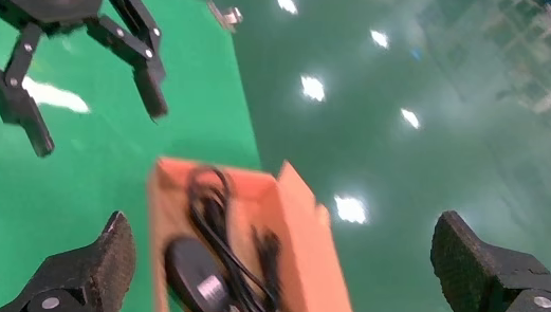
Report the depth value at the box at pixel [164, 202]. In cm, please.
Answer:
60.9
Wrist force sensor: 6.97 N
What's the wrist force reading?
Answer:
6.97 N
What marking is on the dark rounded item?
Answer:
A small whitish label
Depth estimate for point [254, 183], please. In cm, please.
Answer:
68.0
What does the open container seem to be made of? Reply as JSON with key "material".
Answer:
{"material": "cardboard"}
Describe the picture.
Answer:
An open orange-brown box holding black cables and a dark rounded item sits on a bright green surface, with a shiny dark green floor beyond and black gripper parts at the edges.
